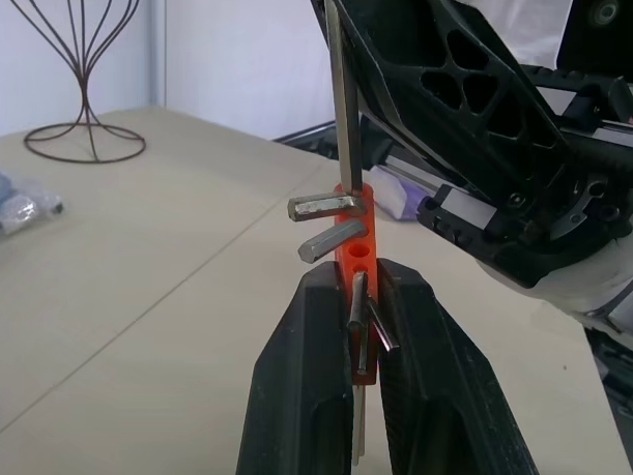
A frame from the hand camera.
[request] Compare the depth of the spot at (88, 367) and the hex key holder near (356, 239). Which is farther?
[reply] The spot at (88, 367).
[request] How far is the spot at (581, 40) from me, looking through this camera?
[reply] Approx. 0.119 m.
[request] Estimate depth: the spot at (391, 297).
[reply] Approx. 0.080 m.
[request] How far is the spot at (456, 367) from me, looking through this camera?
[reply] Approx. 0.064 m.
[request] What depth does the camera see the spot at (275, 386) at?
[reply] Approx. 0.062 m.
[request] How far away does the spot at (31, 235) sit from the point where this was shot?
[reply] Approx. 0.405 m.
